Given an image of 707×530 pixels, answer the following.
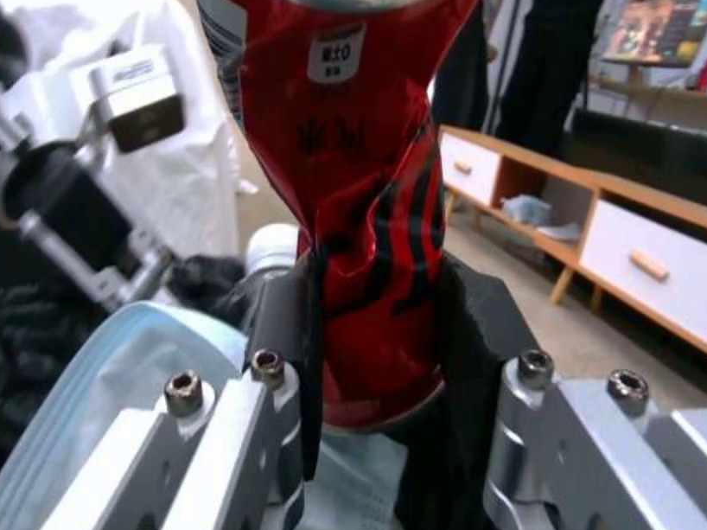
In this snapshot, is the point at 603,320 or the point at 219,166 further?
the point at 603,320

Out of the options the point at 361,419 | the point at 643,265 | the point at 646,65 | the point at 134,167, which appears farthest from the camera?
the point at 646,65

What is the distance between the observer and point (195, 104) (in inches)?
23.16

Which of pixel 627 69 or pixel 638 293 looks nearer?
pixel 638 293

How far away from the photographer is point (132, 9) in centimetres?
49.3

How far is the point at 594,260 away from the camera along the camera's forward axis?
1.475 meters

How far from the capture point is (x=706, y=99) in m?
2.385

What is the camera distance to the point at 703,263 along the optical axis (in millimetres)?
1175

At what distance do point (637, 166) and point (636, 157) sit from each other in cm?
2.6

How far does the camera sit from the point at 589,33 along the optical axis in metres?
2.258

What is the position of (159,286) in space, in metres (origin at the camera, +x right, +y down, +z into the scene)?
(-0.099, 0.008, 0.210)

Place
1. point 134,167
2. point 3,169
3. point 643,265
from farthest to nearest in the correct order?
point 643,265 → point 134,167 → point 3,169

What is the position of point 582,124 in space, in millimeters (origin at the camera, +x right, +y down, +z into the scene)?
(1010, -465, 1897)

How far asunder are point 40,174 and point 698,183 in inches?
72.77

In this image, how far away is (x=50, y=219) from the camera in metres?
0.185

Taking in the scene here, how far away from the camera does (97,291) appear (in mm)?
196

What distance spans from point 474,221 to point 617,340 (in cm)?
104.9

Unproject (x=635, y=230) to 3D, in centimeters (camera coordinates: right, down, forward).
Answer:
(88.8, -8.1, 135.3)

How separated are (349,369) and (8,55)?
0.219m

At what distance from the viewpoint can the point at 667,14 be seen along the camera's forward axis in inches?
99.29

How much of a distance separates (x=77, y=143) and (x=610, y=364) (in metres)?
1.482

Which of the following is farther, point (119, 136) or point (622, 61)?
point (622, 61)
